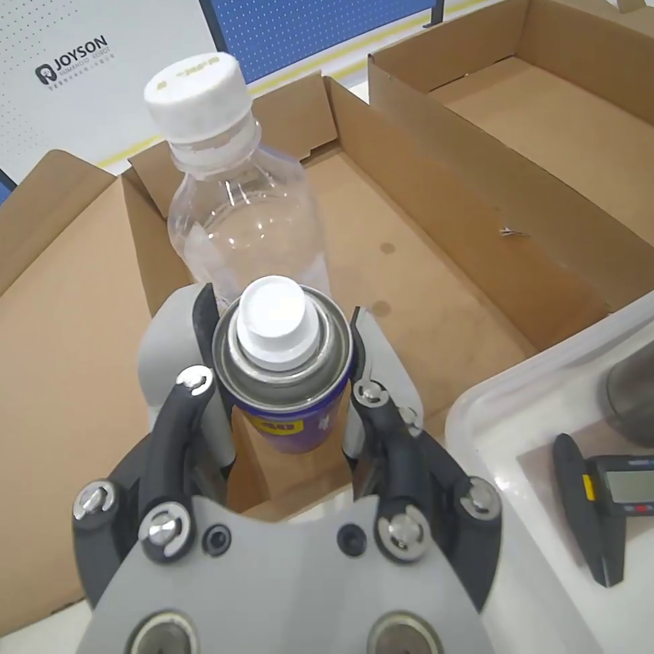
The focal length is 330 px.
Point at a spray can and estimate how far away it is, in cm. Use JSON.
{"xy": [282, 353], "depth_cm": 9.3}
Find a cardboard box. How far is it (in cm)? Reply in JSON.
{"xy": [574, 108], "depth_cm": 29.9}
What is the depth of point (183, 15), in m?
1.635
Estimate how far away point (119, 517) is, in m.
0.069
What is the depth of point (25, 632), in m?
0.186
